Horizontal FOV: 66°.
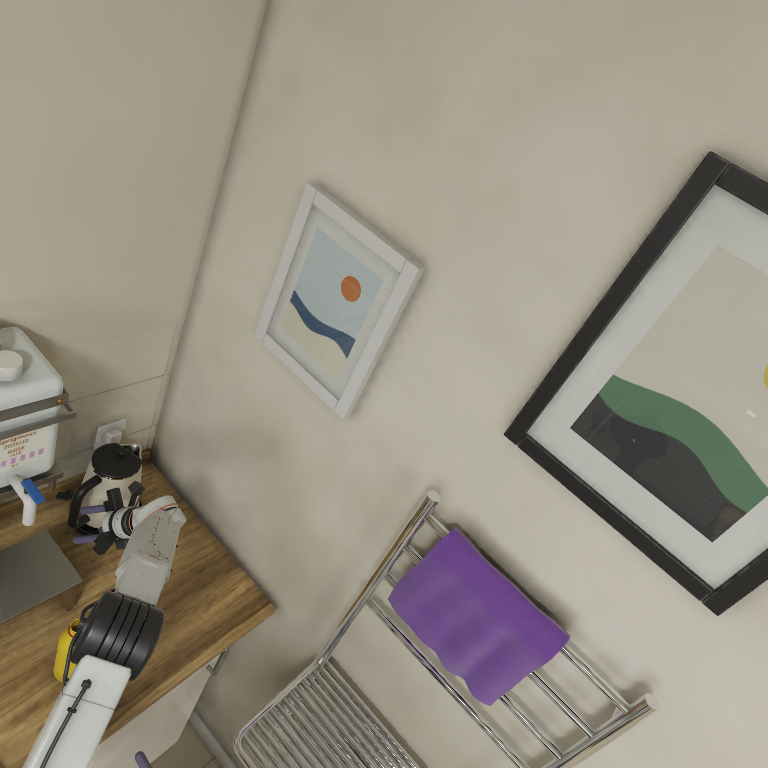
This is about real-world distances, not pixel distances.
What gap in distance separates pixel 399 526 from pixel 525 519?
0.30 m

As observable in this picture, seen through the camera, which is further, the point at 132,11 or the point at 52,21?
the point at 132,11

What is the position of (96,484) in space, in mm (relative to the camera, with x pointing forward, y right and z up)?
(1456, -703, -246)

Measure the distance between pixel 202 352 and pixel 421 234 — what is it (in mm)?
740

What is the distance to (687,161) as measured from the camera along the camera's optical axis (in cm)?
78.9

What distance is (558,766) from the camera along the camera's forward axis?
1093mm

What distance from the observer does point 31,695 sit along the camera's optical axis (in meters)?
1.25

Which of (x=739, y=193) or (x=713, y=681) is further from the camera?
(x=713, y=681)

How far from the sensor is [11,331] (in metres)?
1.14

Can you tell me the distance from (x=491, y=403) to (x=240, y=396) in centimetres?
69.7

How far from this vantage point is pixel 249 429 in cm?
150.2

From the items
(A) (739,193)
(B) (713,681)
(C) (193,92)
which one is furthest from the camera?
(C) (193,92)

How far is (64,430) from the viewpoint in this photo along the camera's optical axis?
1486 mm

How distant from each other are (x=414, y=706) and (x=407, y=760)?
114 millimetres

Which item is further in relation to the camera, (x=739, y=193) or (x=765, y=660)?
(x=765, y=660)

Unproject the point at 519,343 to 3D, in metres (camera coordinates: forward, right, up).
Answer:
(1.001, 0.228, 0.068)

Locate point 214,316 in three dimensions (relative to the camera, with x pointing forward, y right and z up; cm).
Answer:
(146.9, -41.8, 16.6)

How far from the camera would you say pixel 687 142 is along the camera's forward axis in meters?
0.78

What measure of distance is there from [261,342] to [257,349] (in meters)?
0.03

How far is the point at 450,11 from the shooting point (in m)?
0.93

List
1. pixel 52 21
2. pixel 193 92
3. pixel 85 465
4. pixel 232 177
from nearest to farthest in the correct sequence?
pixel 52 21, pixel 193 92, pixel 232 177, pixel 85 465

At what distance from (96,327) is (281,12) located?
76.4 cm

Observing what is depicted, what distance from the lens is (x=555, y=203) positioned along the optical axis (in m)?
0.91
